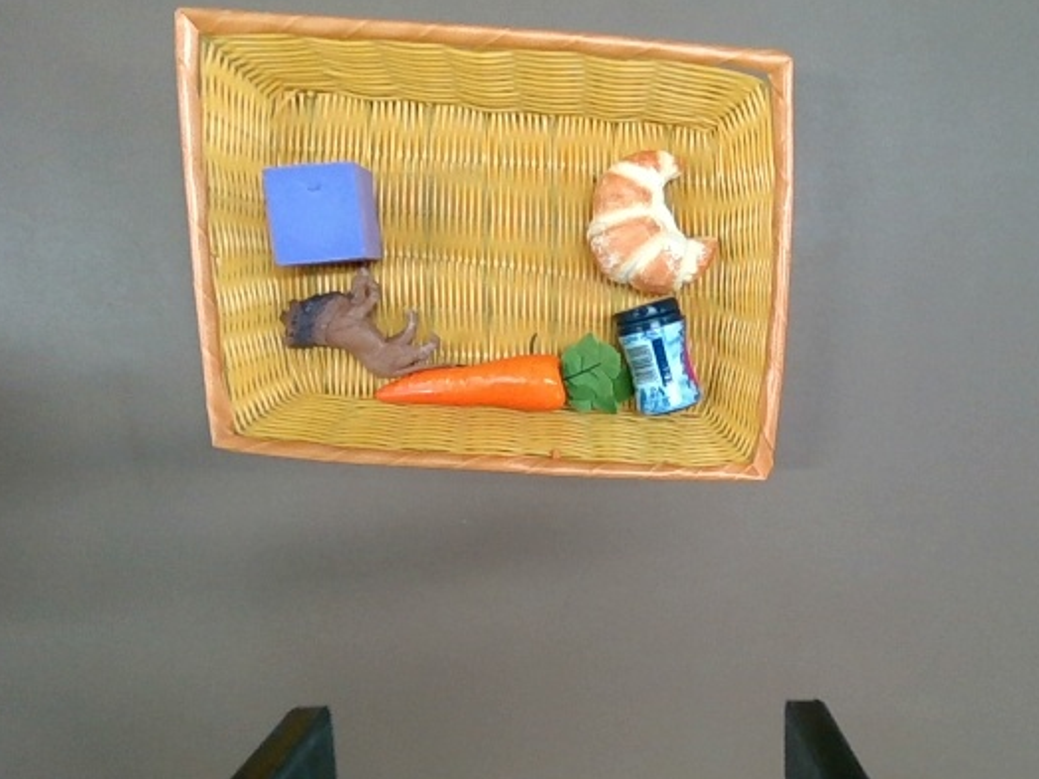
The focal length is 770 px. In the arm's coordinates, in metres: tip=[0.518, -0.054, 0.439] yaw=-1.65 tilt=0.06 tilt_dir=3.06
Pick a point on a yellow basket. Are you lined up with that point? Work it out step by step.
Yellow basket: at (778, 254)
Spot straight below the gripper: (593, 417)
Error right in the picture ~ 0.126 m
Error up in the picture ~ 0.115 m
Picture right, in the arm's axes = (cos(yaw), sin(yaw)) = (cos(-1.65), sin(-1.65)) = (-0.079, -0.997)
Picture up, in the arm's axes = (-sin(yaw), cos(yaw)) = (0.997, -0.079)
Move = error right * picture right + error up * picture up = 0.126 * (-0.079, -0.997) + 0.115 * (0.997, -0.079) = (0.105, -0.135) m
Target = tip + move = (0.518, -0.054) + (0.105, -0.135) = (0.623, -0.189) m
Length of the move = sqrt(0.105**2 + (-0.135)**2) = 0.171 m
Lined up (within 0.02 m)? 0.171 >= 0.02, so no
